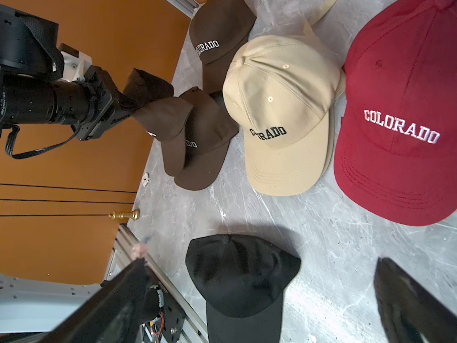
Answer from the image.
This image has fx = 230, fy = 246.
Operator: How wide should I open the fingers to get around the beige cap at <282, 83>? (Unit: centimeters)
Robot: 18.3
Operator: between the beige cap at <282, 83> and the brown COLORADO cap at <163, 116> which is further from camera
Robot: brown COLORADO cap
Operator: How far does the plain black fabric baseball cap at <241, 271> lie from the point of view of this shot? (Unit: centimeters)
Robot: 35.4
